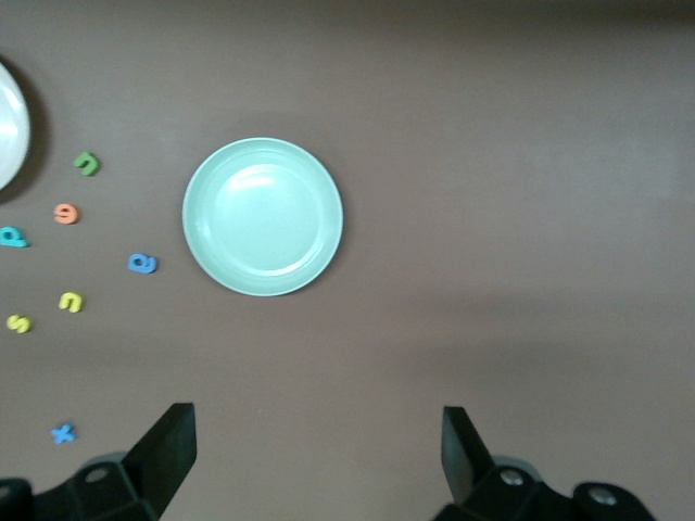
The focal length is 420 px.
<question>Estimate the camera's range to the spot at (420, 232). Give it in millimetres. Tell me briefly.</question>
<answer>Seen from the camera, the spot at (420, 232) lies at a depth of 562 mm.</answer>
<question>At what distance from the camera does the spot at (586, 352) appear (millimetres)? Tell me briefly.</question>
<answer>The depth of the spot at (586, 352) is 593 mm.</answer>
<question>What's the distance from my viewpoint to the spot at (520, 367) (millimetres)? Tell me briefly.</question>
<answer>In this image, the depth of the spot at (520, 367) is roughly 593 mm.</answer>
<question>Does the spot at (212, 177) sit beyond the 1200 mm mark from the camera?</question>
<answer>No</answer>
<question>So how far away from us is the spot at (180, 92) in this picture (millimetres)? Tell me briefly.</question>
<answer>The spot at (180, 92) sits 528 mm from the camera.</answer>
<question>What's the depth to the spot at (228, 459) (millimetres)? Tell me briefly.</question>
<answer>The depth of the spot at (228, 459) is 599 mm.</answer>
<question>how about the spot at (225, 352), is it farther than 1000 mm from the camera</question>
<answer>No</answer>
